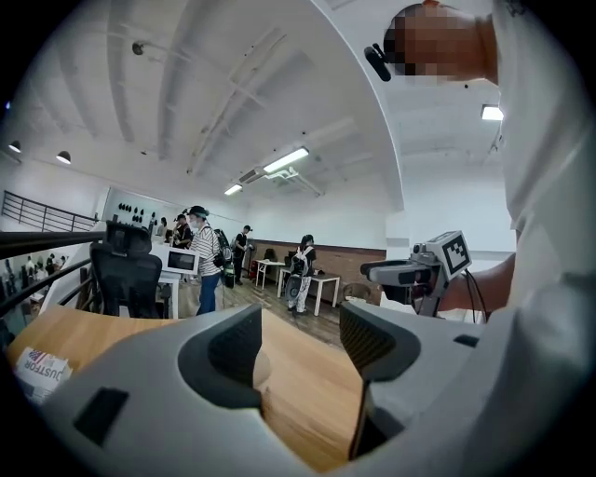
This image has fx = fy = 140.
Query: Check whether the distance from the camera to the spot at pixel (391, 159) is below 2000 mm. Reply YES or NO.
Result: YES
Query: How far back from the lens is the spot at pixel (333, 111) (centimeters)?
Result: Approximately 179.0 cm
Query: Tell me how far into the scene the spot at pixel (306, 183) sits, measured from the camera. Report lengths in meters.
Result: Approximately 3.184 m
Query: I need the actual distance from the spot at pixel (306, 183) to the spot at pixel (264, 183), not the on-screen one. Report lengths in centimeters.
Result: Approximately 172.7 cm
